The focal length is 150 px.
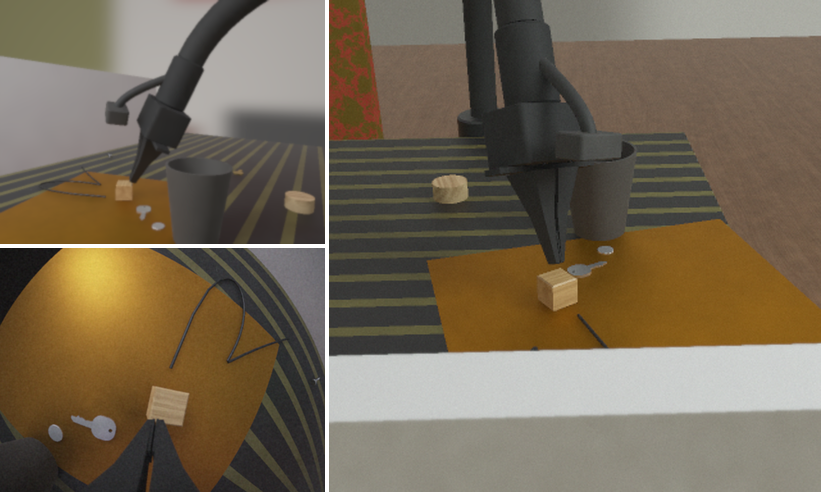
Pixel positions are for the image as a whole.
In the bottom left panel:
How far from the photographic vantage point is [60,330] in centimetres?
13.1

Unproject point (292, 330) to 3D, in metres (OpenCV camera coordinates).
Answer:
(0.231, -0.068, 0.192)

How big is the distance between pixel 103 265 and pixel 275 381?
0.277 meters

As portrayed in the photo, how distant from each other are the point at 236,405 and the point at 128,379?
12.2 centimetres

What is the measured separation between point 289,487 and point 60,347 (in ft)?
1.529

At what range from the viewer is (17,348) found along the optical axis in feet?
0.390

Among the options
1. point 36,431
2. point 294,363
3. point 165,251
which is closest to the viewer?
point 36,431

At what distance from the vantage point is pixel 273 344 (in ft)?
0.578

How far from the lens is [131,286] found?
5.82 inches

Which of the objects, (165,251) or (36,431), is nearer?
(36,431)

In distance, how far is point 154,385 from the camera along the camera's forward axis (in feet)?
0.471

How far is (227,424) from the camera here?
0.503ft

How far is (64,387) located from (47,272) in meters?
0.156

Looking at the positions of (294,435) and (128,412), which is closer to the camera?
(128,412)

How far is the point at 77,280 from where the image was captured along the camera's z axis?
138mm

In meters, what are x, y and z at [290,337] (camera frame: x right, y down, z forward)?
(0.217, -0.054, 0.188)

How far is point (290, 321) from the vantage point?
0.633 ft
